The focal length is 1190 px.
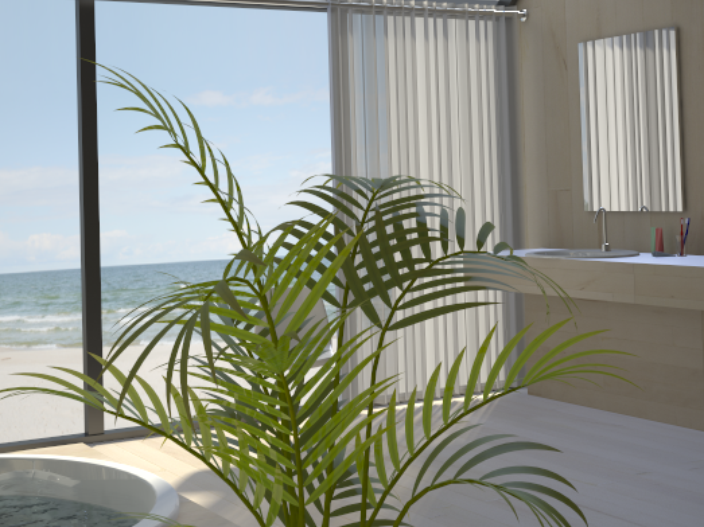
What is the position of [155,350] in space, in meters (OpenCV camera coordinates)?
(-2.65, 1.16, 16.07)

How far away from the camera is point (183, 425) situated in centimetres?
172

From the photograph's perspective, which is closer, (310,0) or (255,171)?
(310,0)

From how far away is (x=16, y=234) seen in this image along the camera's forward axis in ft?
50.3

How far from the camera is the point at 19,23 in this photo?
15.2 m

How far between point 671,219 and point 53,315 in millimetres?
11253

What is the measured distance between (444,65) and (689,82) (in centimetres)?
129

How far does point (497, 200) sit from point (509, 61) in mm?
774

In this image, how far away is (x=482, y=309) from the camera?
21.3 ft

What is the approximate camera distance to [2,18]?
15110mm

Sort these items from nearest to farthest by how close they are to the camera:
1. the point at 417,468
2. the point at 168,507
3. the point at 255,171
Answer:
the point at 168,507 → the point at 417,468 → the point at 255,171

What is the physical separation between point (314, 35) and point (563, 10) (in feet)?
34.1

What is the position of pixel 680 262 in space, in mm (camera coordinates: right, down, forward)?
(1391, -10, 5200)

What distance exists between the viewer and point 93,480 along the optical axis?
14.3ft

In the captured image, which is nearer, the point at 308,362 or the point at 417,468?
the point at 308,362

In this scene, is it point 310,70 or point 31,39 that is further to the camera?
point 310,70

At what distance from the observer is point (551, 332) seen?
180cm

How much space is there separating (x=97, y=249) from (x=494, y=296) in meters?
2.22

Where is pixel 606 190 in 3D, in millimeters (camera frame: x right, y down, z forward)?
(1276, -375, 6095)

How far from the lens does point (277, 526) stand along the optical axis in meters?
4.11

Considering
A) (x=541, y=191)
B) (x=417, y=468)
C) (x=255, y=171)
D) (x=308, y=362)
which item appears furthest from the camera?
(x=255, y=171)

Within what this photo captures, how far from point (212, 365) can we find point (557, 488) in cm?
353

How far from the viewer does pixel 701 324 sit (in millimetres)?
5501
